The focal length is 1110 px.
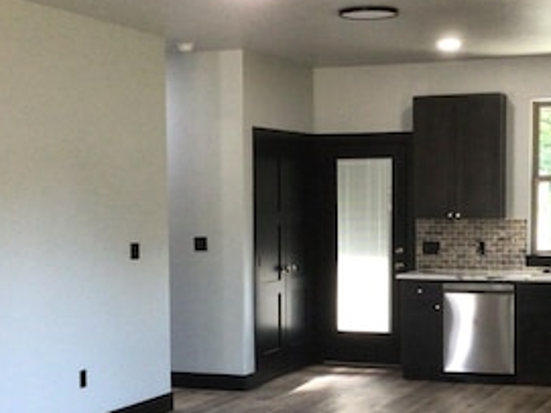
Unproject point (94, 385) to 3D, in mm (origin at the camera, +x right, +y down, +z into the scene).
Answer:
(-1134, 1122, 6912)

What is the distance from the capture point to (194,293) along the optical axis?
853cm

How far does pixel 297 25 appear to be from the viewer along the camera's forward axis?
723 centimetres

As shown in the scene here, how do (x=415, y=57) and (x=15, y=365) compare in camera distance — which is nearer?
(x=15, y=365)

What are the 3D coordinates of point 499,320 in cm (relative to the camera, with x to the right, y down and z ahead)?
(175, 89, 859)

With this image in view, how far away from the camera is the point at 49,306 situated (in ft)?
21.3

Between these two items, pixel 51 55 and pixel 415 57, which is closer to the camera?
pixel 51 55

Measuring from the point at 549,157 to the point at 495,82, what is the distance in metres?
0.76

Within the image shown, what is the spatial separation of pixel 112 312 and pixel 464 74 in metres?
3.82

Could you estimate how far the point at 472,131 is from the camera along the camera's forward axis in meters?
8.96

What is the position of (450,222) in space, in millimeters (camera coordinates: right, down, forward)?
(1470, 139, 9298)

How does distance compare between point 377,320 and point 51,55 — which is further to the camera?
point 377,320

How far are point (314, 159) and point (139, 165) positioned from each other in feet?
8.64

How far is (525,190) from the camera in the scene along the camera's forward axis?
9.05m

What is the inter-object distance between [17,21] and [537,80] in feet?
14.7

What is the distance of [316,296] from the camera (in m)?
9.65

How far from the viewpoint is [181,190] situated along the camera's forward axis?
28.2 ft

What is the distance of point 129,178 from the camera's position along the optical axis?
729 centimetres

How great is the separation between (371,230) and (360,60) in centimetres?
147

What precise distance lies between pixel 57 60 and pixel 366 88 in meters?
3.63

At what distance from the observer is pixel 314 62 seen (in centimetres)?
922
